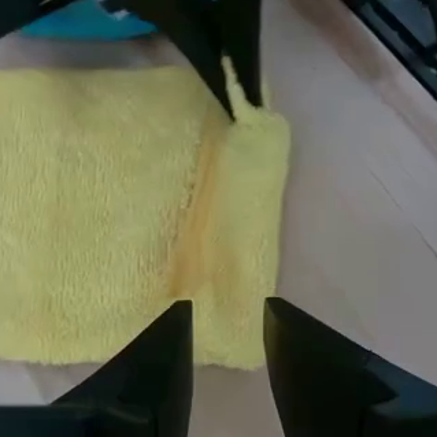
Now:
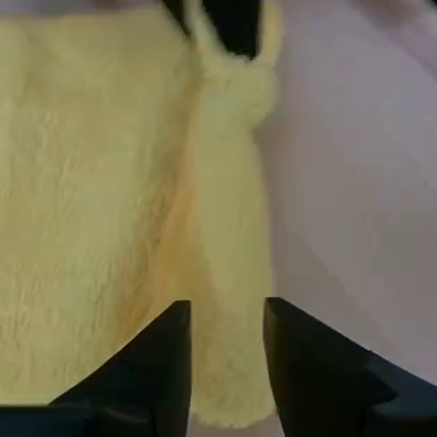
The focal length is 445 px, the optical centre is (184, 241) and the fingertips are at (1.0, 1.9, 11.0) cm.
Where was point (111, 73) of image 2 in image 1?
[138, 112]
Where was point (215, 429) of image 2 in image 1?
[224, 369]
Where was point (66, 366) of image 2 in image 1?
[104, 331]
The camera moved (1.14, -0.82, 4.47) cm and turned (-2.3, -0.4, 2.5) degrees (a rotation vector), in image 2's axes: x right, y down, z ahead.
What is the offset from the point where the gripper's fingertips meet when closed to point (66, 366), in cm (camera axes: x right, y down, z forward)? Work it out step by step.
Same point in image 1: (104, 331)
Lens distortion: small
Without the rotation = (104, 331) rotated by (2.3, 0.4, -2.5) degrees = (111, 316)
Disparity in y = 316 − 366 = -50 px
Pixels from centre = 316 − 241 = 75 px
Depth = (focal length × move down − pixels from centre × move ahead) ÷ disparity = (445 × (-0.82) − 75 × 4.47) ÷ (-50) = (-364.9 − 335.25) ÷ (-50) = -700.15 ÷ (-50) = 14.0 cm
Right of the camera = (x − centre x) × depth ÷ focal length = (66 − 184) × 14.0 ÷ 445 = -3.7 cm
Down from the camera = (y − centre y) × depth ÷ focal length = (366 − 241) × 14.0 ÷ 445 = 3.9 cm
Offset = (right, down, depth) − fingertips = (-3.7, 3.9, 14.0) − (1.0, 1.9, 11.0) = (-4.7, 2.0, 3.0) cm
Is that point where the fingertips would close? no
